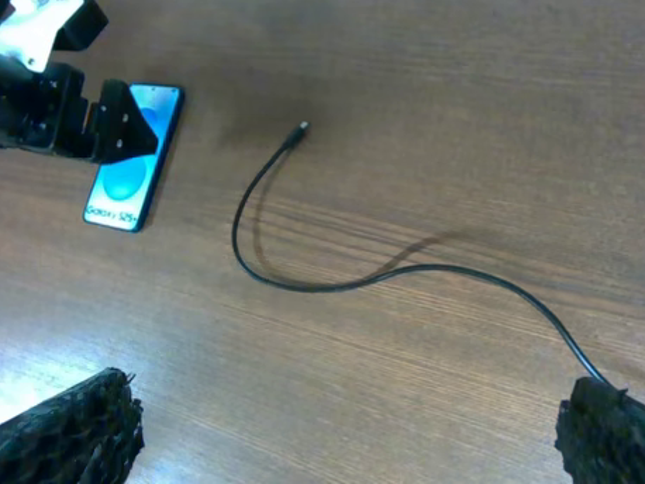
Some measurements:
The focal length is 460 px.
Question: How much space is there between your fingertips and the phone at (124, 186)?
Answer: 446 millimetres

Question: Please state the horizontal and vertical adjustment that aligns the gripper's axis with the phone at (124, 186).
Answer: left: 237 millimetres / down: 82 millimetres

